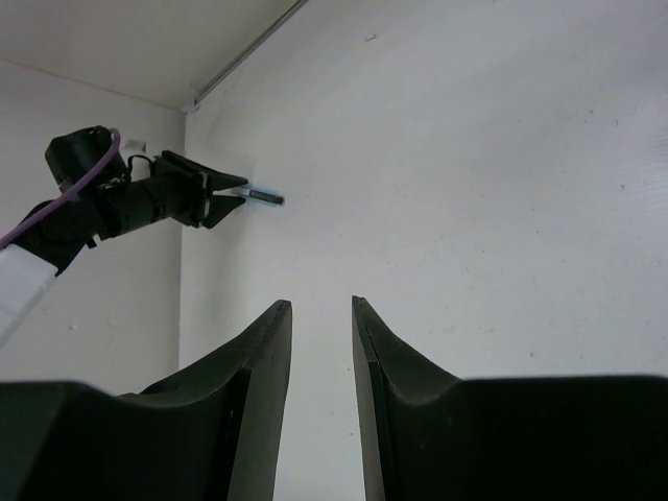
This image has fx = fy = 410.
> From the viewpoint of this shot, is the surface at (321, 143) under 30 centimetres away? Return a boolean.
false
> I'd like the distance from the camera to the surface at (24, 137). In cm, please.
70.4 centimetres
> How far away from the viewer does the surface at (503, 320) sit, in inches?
12.6 inches
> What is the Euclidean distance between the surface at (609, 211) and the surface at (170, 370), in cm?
76.9 centimetres
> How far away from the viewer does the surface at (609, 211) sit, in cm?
27.2 centimetres
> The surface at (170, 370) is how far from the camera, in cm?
79.6 centimetres
